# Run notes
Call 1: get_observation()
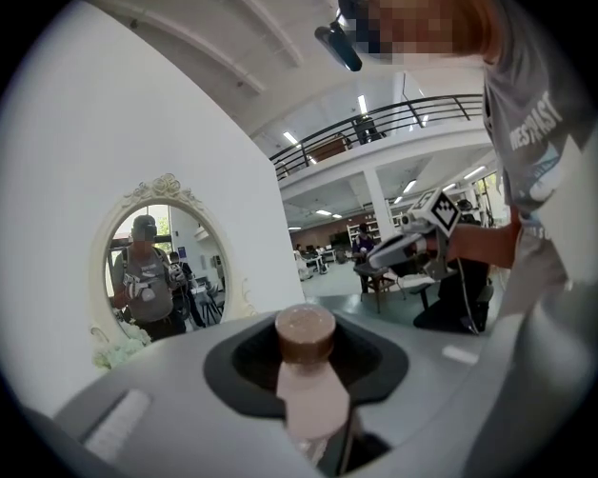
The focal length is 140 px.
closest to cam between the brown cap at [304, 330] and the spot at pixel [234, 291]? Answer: brown cap at [304, 330]
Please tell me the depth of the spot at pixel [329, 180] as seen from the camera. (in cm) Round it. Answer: 286
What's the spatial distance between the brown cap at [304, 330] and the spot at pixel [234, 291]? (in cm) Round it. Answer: 65
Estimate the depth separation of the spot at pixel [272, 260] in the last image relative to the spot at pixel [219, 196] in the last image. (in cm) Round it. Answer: 34
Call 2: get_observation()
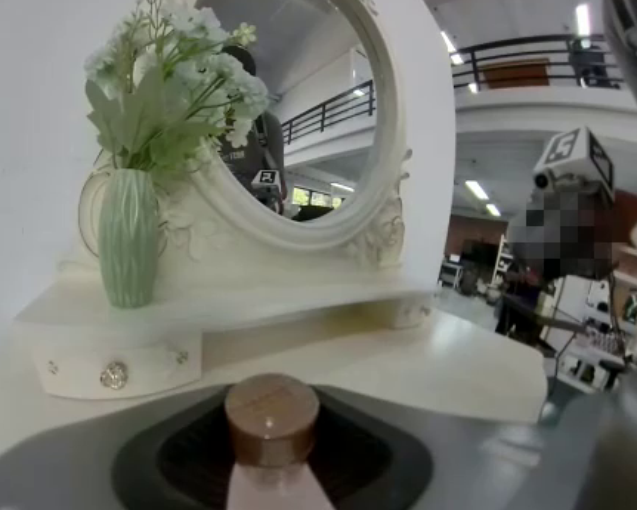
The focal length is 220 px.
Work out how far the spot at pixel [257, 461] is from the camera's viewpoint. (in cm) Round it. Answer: 6
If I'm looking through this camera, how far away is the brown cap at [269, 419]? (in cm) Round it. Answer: 7
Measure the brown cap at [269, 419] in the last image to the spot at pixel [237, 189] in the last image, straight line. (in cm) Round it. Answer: 32
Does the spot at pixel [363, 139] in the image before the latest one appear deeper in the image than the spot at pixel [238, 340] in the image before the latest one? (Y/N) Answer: Y
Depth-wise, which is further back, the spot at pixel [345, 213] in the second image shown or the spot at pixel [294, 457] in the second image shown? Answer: spot at pixel [345, 213] in the second image shown
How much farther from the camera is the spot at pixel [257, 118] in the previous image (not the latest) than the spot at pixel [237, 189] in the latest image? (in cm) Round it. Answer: 260
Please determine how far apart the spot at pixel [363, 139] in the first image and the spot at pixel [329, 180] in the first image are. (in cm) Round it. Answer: 122
